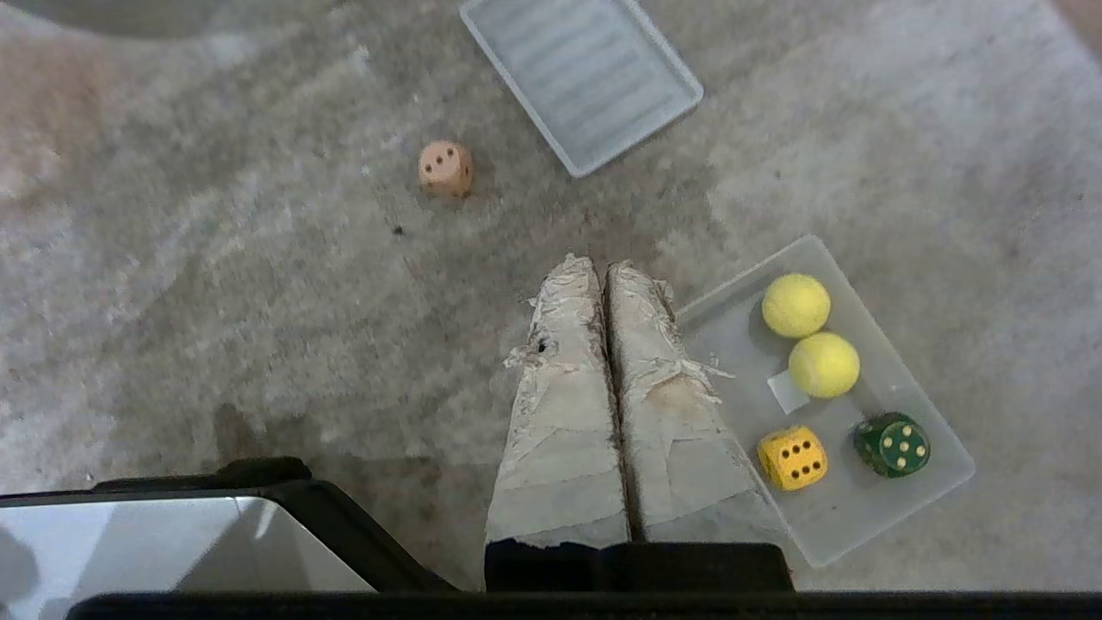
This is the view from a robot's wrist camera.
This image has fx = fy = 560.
If you cut the picture in two and binned the half without the dark green die seen at (889, 437), which half, right or left, did you bin?
left
Which half of the frame is the better place to drop a tool that must not touch the small pale tag seen at (789, 397), left or right?
left
